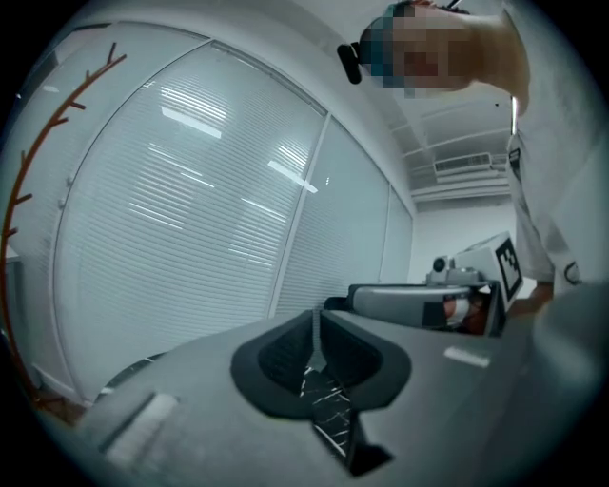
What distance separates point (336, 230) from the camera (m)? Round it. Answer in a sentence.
The camera sees point (336, 230) at a depth of 1.09 m.
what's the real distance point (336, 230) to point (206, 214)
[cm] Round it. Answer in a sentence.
A string stretched from point (336, 230) to point (206, 214) would measure 86 cm.
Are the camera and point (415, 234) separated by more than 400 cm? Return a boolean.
false
